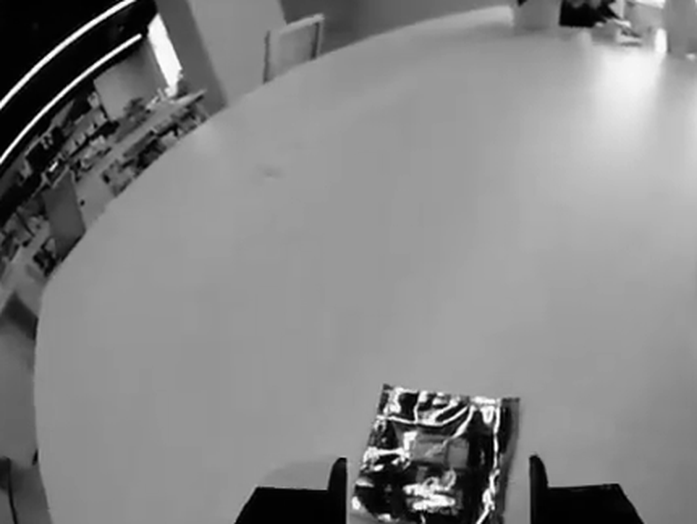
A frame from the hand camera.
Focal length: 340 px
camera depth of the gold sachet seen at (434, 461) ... 11.8 cm
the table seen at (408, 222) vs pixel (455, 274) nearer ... pixel (455, 274)
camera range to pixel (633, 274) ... 13.9 cm
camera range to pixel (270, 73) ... 91.2 cm
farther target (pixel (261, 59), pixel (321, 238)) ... pixel (261, 59)
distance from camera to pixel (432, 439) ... 12.6 cm
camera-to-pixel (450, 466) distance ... 11.5 cm
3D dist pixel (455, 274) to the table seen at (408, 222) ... 5.8 cm
